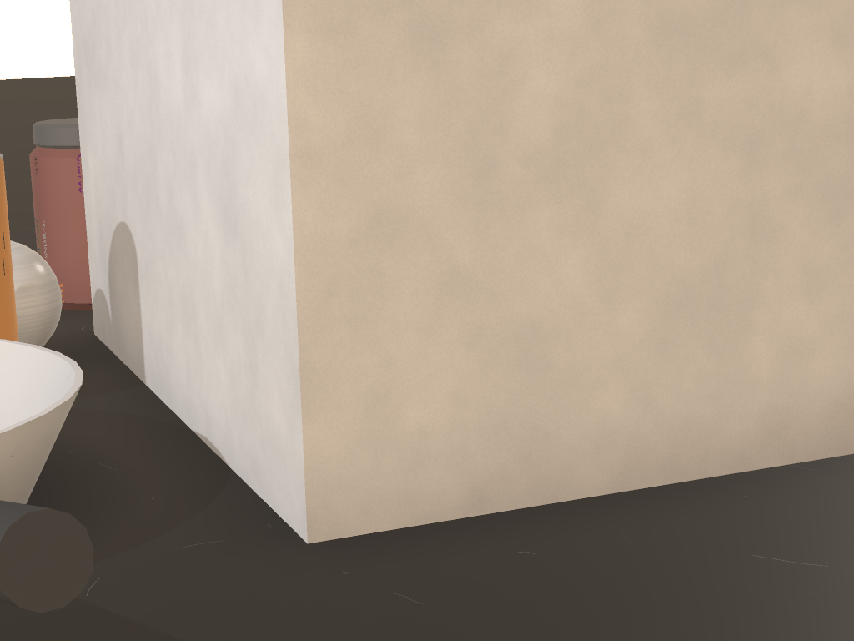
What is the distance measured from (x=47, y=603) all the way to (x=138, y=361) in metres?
0.45

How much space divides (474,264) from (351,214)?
0.05 meters

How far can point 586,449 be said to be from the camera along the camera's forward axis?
553 mm

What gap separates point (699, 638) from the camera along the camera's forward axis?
0.43 metres

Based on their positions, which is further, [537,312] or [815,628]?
[537,312]

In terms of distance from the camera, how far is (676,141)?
54.5cm

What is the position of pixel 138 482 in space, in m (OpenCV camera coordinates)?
(-0.113, 0.064, 0.591)

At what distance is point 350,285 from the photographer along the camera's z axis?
50.6 cm

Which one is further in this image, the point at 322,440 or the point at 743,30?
the point at 743,30

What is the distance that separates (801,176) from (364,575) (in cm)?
22.7

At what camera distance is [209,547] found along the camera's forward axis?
51.6cm

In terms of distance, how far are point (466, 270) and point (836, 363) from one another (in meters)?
0.17

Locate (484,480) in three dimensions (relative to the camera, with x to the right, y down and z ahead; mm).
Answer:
(20, 57, 539)

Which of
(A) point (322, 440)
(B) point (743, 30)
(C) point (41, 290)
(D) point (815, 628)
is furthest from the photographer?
(C) point (41, 290)

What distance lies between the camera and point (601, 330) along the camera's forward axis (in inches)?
21.52

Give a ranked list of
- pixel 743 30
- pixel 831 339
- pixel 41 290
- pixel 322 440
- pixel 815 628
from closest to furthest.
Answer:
pixel 815 628 < pixel 322 440 < pixel 743 30 < pixel 831 339 < pixel 41 290

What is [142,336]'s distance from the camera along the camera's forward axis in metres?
0.75

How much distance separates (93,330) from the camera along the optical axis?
2.915 feet

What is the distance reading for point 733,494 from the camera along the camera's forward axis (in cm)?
55.5

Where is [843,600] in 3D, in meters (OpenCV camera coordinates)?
(0.125, 0.084, 0.453)

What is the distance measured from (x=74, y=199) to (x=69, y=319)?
2.91 inches

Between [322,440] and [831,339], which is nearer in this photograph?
[322,440]

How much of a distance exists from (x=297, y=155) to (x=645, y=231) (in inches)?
5.31
